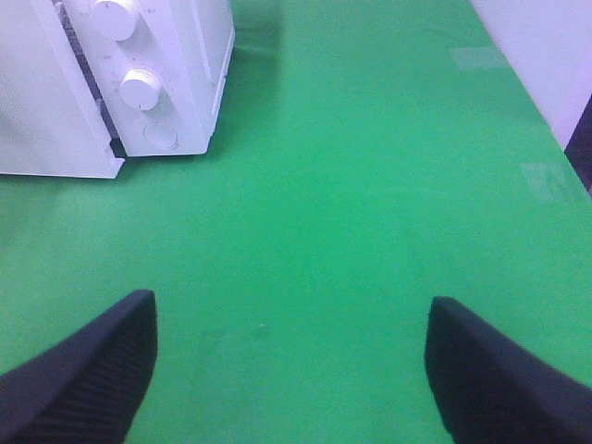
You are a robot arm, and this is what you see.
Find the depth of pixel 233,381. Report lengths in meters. 0.349 m.
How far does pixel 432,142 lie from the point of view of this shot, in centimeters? 52.3 cm.
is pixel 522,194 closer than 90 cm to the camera Yes.
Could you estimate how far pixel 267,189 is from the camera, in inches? 19.2 in.
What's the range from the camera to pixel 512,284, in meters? 0.391 m.
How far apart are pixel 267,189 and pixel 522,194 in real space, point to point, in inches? 10.0 in.
